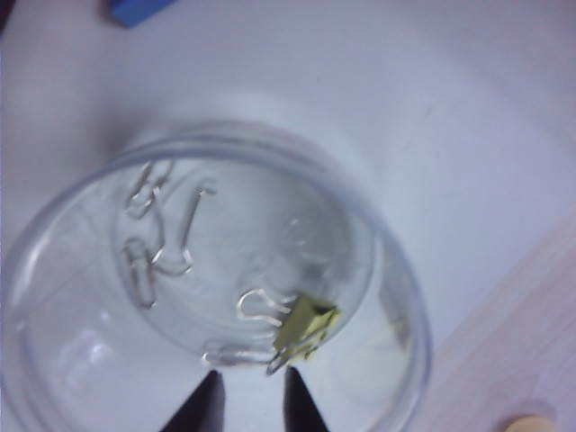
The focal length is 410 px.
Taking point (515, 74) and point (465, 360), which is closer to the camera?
point (515, 74)

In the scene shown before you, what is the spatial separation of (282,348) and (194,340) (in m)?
0.035

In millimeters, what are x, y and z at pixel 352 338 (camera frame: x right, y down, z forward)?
(23, 49, 165)

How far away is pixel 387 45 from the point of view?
13.2cm

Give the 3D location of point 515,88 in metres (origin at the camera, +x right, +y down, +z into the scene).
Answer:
(0.073, -0.043, 0.137)

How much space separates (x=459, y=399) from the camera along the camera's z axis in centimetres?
24.4

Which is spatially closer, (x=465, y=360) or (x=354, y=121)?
(x=354, y=121)

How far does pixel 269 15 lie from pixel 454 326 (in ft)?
0.437

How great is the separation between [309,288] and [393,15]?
0.099 meters

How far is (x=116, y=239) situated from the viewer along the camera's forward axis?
0.489 feet

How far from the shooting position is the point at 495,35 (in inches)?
5.19

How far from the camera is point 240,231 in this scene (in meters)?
0.150

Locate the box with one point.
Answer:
(54, 298)

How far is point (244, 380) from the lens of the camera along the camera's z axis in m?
0.170

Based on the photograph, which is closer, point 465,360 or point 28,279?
point 28,279

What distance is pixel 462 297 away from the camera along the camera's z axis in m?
0.160

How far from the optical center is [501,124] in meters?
0.140

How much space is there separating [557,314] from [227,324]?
0.185m
